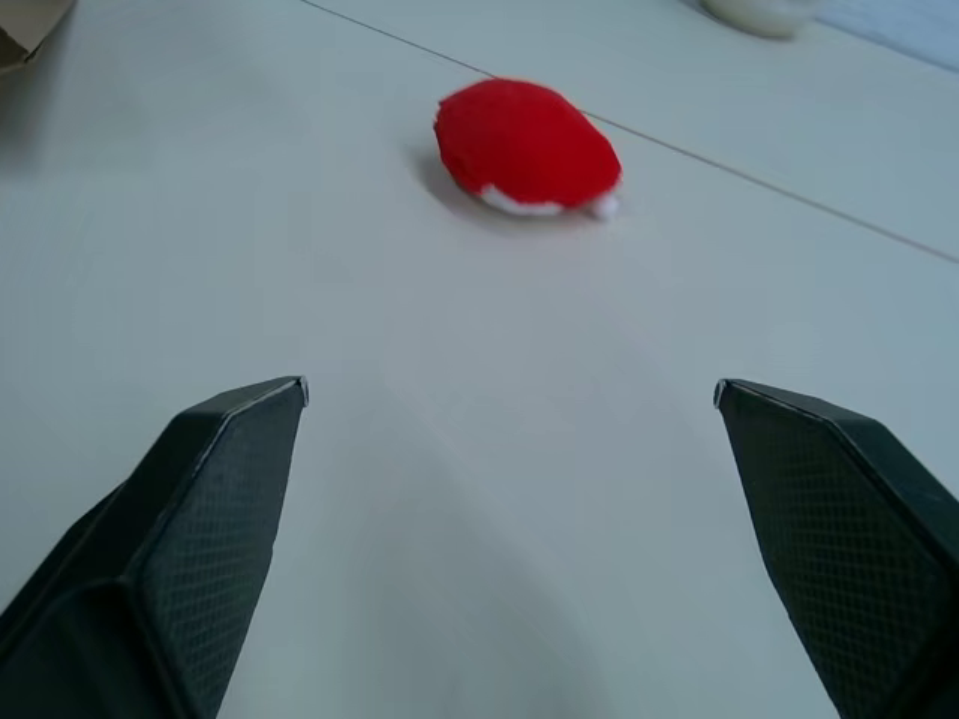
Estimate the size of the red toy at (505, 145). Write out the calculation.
True span ~ 7.2 cm
Edge pixels: (436, 137), (619, 160)
Span in the image = sqrt((619 - 436)**2 + (160 - 137)**2) = 184 px
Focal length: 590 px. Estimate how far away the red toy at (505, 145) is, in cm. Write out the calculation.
Distance from the camera = focal length * true span / span in the image = 590 * 7.2 / 184 = 23.1 cm
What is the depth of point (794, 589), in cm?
7.6
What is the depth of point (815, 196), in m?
0.30
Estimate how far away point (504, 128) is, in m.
0.22
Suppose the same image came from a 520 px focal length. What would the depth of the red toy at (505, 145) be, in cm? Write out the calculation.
Distance from the camera = focal length * true span / span in the image = 520 * 7.2 / 184 = 20.3 cm
